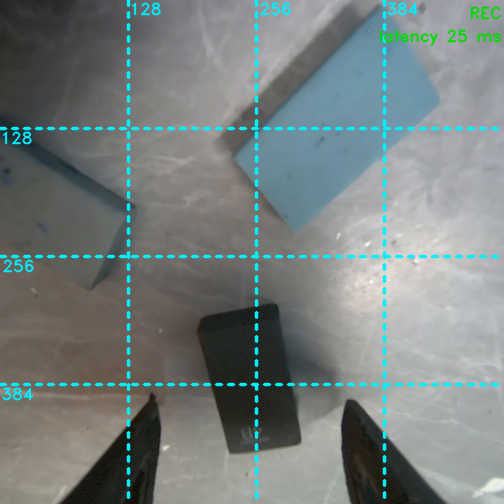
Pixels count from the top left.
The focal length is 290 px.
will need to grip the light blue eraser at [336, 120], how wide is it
Roughly 1.0 inches.

